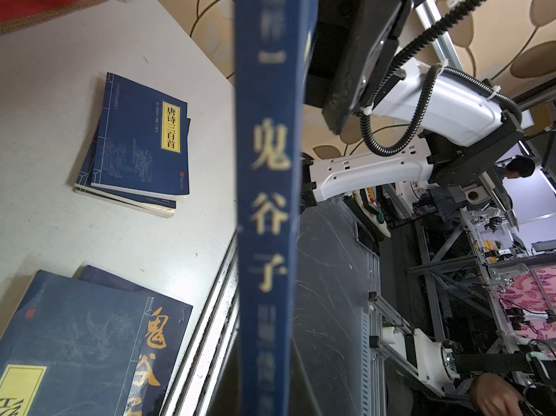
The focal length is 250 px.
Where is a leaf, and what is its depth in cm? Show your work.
Position in the image: (550, 55)
Edges: (535, 46), (547, 74)
Span in pixels = √((547 − 535)² + (74 − 46)²) = 30 px
Physical span ≈ 6.4 cm
Distance = focal length × physical span ÷ span in pixels = 250 × 6.4 ÷ 30 = 53.3 cm
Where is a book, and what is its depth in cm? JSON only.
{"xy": [143, 154], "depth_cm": 36.6}
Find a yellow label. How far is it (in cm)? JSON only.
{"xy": [12, 399], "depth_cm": 21.6}
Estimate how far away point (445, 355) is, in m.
0.782
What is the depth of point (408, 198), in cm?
124.8
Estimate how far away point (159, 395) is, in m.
0.298
